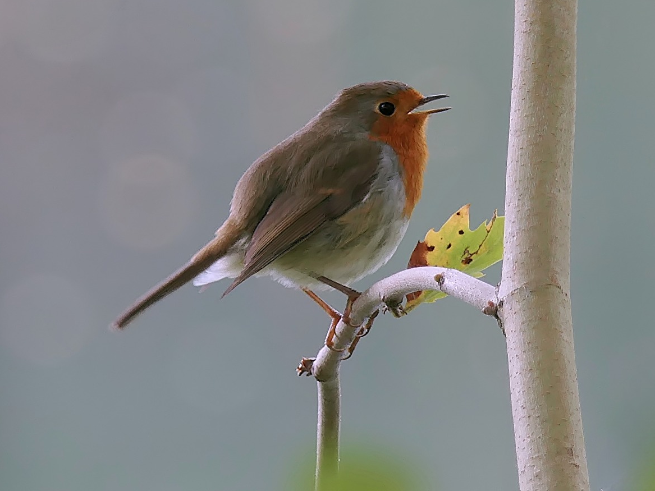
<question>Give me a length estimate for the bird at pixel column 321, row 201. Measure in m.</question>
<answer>0.130</answer>
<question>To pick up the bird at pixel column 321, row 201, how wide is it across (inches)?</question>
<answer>2.0</answer>
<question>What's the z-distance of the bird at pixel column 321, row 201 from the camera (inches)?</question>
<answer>17.0</answer>
